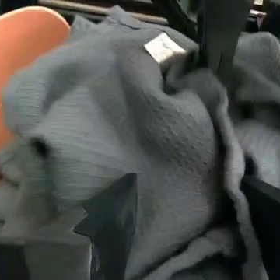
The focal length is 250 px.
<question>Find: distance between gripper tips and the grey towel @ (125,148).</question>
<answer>32 millimeters</answer>
